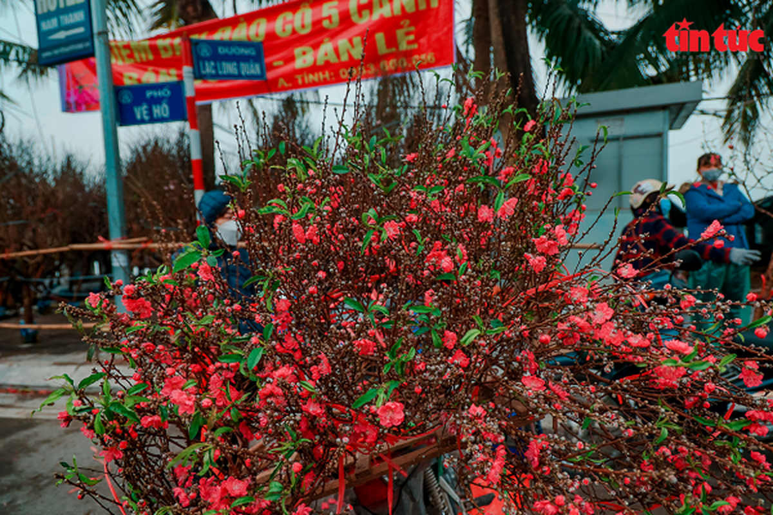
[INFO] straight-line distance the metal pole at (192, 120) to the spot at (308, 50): 2.38 meters.
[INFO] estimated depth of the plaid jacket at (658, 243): 3.90 meters.
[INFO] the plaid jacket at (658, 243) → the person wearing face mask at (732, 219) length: 1.45 meters.
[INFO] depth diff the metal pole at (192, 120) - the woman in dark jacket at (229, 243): 1.36 meters.
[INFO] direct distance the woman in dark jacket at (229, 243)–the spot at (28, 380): 3.67 meters.
